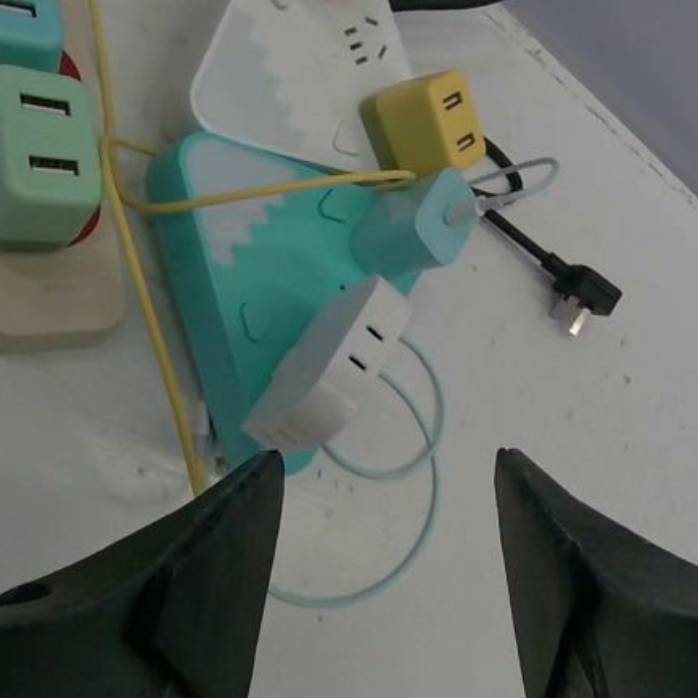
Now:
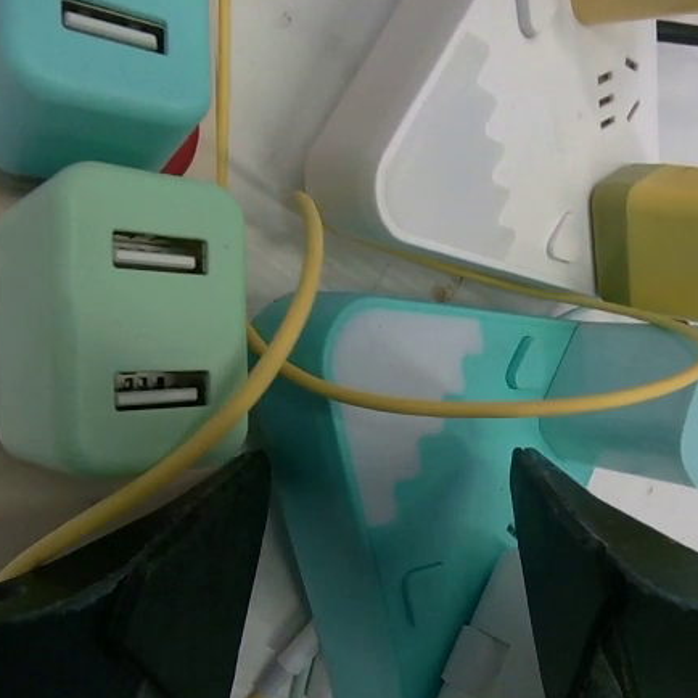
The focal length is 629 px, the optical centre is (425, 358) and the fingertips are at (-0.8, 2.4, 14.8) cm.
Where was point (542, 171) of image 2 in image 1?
[315, 93]
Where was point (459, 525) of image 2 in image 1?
[286, 288]
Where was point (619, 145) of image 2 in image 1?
[376, 75]
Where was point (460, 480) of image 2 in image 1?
[283, 257]
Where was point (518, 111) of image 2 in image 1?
[286, 55]
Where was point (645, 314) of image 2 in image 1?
[407, 176]
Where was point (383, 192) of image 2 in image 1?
[196, 107]
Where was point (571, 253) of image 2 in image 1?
[353, 147]
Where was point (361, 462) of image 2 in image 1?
[209, 235]
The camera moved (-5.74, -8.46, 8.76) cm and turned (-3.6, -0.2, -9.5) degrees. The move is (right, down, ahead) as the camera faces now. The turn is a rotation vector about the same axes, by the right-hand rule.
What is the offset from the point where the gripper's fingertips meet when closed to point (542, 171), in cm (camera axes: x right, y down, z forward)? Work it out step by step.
Same point in image 1: (315, 93)
Lens distortion: small
With the camera's turn undone = (315, 93) rotated by (3.6, 0.2, 9.5) degrees = (364, 30)
Parallax in x = 364 - 542 = -178 px
Pixels from centre = 364 - 425 = -61 px
Depth = (focal length · move right - pixels from centre · move ahead) / parallax = (629 · (-5.74) - (-61) · 8.76) / (-178) = (-3610.46 - (-534.36)) / (-178) = -3076.1 / (-178) = 17.3 cm
Right of the camera = (x - centre x) · depth / focal length = (542 - 425) · 17.3 / 629 = 3.2 cm
Down from the camera = (y - centre y) · depth / focal length = (171 - 358) · 17.3 / 629 = -5.1 cm
From the fingertips = (right, down, depth) - fingertips = (3.2, -5.1, 17.3) - (-0.8, 2.4, 14.8) = (4.0, -7.5, 2.5) cm
Would closing now pinch that exact spot? no
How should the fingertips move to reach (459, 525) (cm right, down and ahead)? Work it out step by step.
Same point in image 1: (286, 288)
Lens distortion: small
With the camera's turn undone = (286, 288) rotated by (3.6, 0.2, 9.5) degrees = (304, 226)
Parallax in y = 226 - 525 = -299 px
Pixels from centre = 226 - 358 = -132 px
Depth = (focal length · move down - pixels from centre · move ahead) / parallax = (629 · (-8.46) - (-132) · 8.76) / (-299) = (-5321.34 - (-1156.32)) / (-299) = -4165.02 / (-299) = 13.9 cm
Right of the camera = (x - centre x) · depth / focal length = (459 - 425) · 13.9 / 629 = 0.8 cm
Down from the camera = (y - centre y) · depth / focal length = (525 - 358) · 13.9 / 629 = 3.7 cm
From the fingertips = (right, down, depth) - fingertips = (0.8, 3.7, 13.9) - (-0.8, 2.4, 14.8) = (1.6, 1.3, -0.9) cm
Would closing now pinch that exact spot? yes
